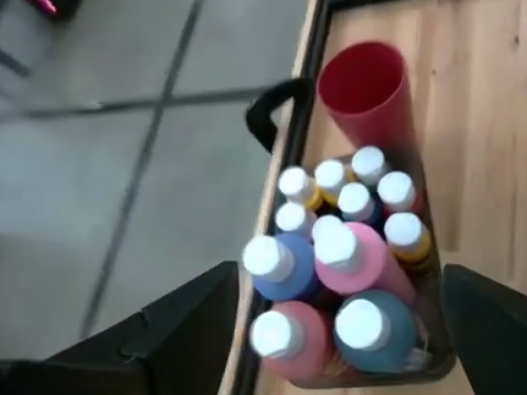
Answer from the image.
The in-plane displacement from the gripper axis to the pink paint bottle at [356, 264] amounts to 20 millimeters right and 52 millimeters down.
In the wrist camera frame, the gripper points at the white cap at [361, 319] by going down.
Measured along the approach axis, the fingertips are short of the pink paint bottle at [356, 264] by 121 millimeters.
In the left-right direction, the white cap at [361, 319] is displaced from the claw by 20 millimeters right.
